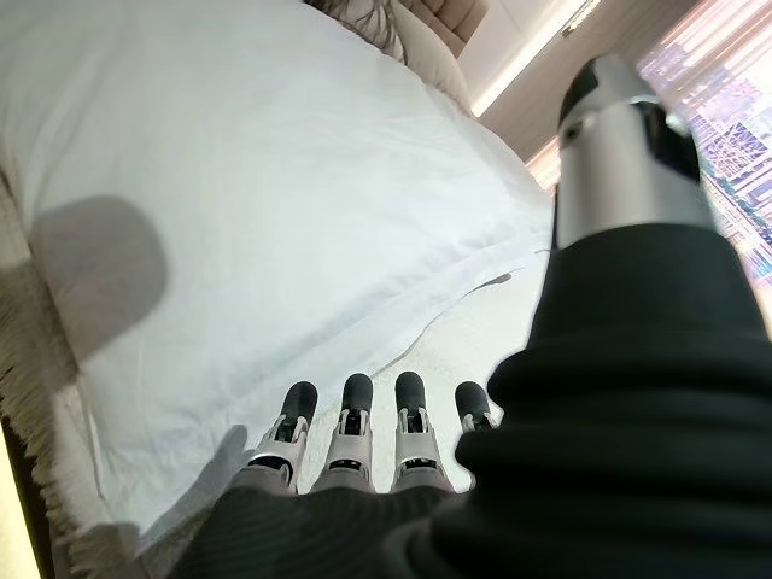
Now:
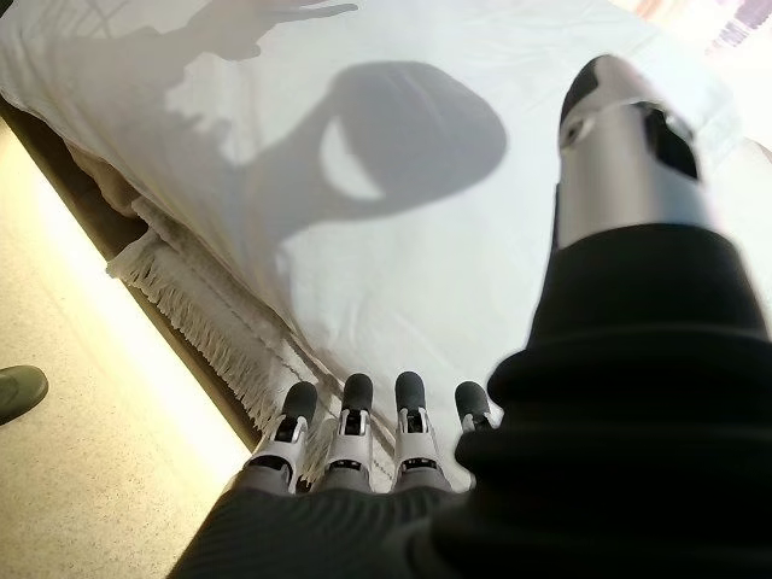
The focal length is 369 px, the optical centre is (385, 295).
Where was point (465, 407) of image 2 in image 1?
on the gripper
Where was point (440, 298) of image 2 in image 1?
[147, 336]
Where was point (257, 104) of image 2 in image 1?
[52, 135]
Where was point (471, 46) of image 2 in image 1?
[254, 147]
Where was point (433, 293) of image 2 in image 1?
[143, 330]
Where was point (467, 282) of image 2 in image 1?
[176, 329]
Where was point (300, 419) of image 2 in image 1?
on the gripper
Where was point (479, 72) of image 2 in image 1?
[244, 167]
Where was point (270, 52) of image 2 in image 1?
[81, 101]
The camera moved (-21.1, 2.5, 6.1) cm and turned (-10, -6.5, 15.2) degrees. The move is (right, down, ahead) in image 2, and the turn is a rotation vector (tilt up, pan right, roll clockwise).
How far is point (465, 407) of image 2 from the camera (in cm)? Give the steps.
Same point in image 1: it moves with the camera, so can't triangulate
Depth ~ 13.1 cm
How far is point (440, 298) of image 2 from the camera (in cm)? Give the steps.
Same point in image 1: (147, 336)
Lens distortion: small
Without the rotation = (147, 336) rotated by (10, 6.5, -15.2) degrees = (215, 323)
Disparity in x = 215 - 440 = -225 px
Pixels from centre = 215 - 385 = -170 px
Depth = (focal length * move right - pixels from centre * move ahead) / disparity = (369 * (-21.1) - (-170) * 6.1) / (-225) = (-7785.9 - (-1037)) / (-225) = -6748.9 / (-225) = 30.0 cm
